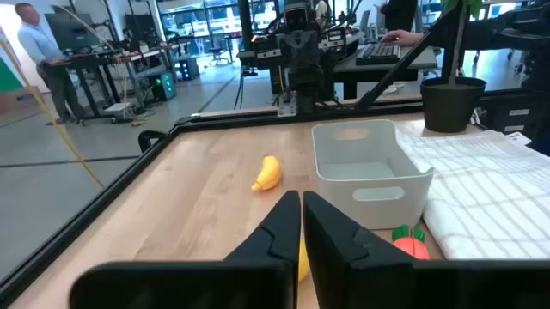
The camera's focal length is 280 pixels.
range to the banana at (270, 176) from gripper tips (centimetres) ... 35.3
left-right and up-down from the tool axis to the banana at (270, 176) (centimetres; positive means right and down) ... [-2.3, 13.2]
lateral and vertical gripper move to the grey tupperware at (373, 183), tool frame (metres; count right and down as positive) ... [0.096, 0.077]
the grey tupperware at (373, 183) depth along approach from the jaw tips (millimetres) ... 186
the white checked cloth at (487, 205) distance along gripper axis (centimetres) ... 21.0
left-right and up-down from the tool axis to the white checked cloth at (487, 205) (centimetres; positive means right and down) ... [25.4, 12.0]
